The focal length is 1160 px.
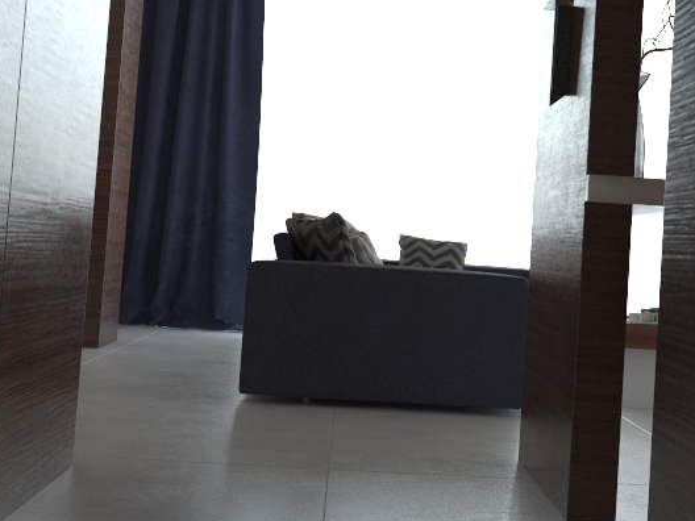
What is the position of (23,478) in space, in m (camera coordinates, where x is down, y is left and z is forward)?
(0.44, 0.65, 2.44)

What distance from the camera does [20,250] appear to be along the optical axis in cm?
228

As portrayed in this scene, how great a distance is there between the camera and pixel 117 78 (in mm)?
5776

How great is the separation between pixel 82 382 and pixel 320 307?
100cm

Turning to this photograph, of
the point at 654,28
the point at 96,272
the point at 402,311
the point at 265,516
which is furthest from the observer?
the point at 654,28

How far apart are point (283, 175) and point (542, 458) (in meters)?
4.76

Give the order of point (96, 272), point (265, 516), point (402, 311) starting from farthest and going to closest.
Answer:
point (96, 272) → point (402, 311) → point (265, 516)

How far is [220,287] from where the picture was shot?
292 inches

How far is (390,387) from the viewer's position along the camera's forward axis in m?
4.14

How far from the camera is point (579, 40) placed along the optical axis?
270 centimetres

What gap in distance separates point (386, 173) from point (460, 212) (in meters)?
0.54

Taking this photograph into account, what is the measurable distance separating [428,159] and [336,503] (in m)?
5.05

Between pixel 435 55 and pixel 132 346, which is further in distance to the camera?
pixel 435 55

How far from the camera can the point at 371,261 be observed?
4.52 meters

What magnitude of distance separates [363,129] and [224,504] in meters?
5.12

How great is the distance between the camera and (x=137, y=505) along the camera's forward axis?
2.50 meters

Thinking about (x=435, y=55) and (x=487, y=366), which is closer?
(x=487, y=366)

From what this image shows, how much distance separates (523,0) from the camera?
7453mm

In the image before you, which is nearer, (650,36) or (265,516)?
(265,516)

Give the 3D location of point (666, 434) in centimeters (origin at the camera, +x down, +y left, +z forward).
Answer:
(27, -50, 180)

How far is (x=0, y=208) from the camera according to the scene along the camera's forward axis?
2129mm

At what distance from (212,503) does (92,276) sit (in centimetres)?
339

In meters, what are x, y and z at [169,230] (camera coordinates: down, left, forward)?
(-0.19, 1.11, 7.36)
